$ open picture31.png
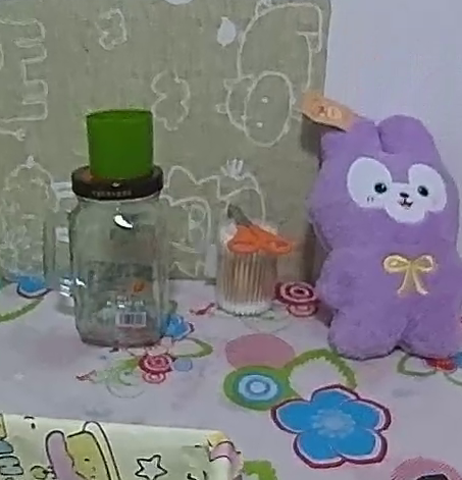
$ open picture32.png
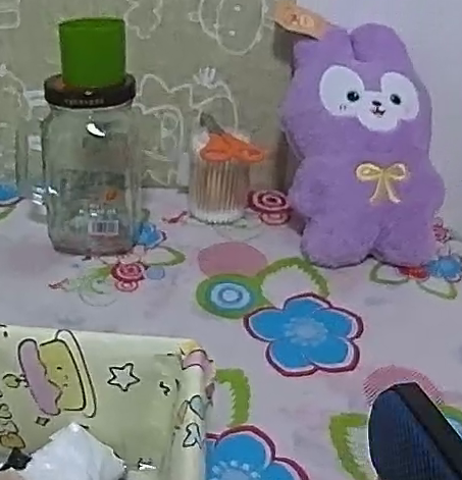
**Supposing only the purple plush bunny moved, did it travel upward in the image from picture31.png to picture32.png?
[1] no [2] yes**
[2] yes

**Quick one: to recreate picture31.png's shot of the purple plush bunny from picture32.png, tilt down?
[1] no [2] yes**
[1] no

